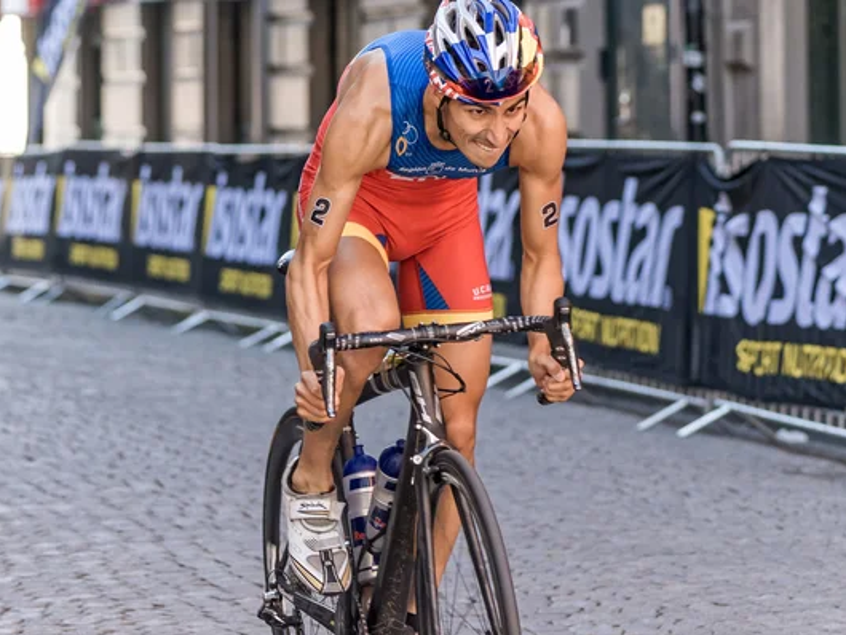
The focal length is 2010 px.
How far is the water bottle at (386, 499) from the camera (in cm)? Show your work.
Edge pixels: (399, 439), (376, 575)
Actual span ≈ 34.3 cm
Apparent span = √((399 - 376)² + (575 - 439)²) = 138 px
Depth = focal length · actual span / apparent span = 2010 · 34.3 / 138 = 499.6 cm
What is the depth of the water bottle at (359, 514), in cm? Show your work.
Edge pixels: (360, 445), (360, 583)
Actual span ≈ 35.9 cm
Apparent span = 583 - 445 = 138 px
Depth = focal length · actual span / apparent span = 2010 · 35.9 / 138 = 522.9 cm
